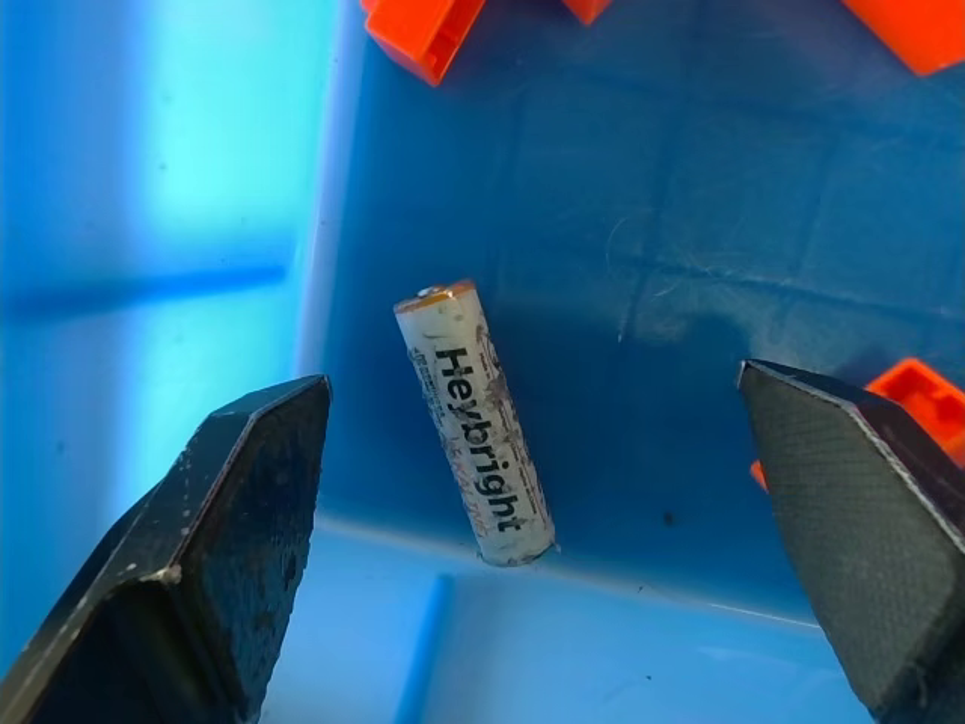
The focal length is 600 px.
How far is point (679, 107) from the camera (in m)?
0.103
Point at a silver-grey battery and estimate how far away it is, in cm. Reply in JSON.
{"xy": [444, 325], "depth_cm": 9.9}
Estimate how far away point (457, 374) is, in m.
0.101
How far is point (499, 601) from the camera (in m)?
0.116
